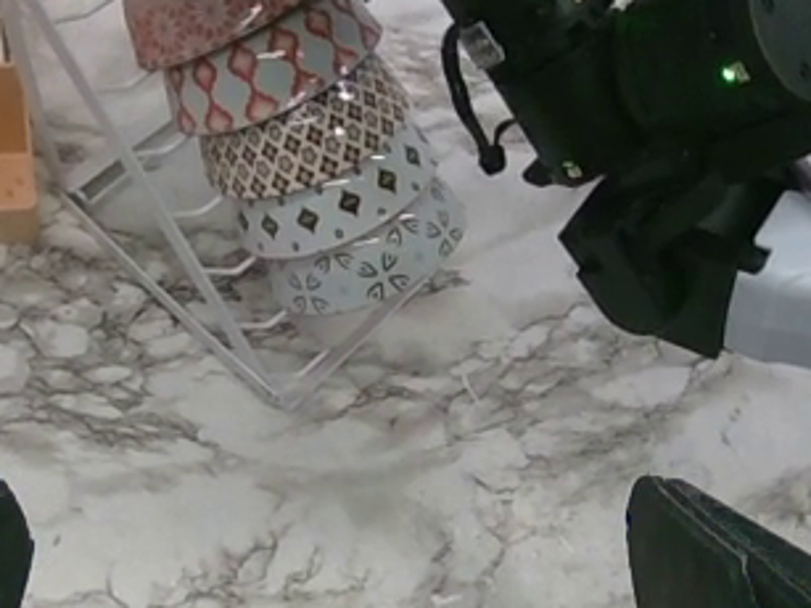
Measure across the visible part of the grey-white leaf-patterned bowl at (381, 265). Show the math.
True span ≈ 10.5 cm
Opposite edges: (287, 305), (463, 214)
Apparent span = √((463 - 287)² + (305 - 214)²) = 198 px
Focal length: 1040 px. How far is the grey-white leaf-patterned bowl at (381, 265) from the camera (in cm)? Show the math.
Distance from the camera = focal length · true span / apparent span = 1040 · 10.5 / 198 = 55.2 cm
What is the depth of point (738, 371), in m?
0.711
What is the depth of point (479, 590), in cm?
60.8
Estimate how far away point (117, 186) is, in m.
0.638
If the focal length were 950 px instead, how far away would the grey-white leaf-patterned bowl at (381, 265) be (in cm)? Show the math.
Distance from the camera = focal length · true span / apparent span = 950 · 10.5 / 198 = 50.4 cm
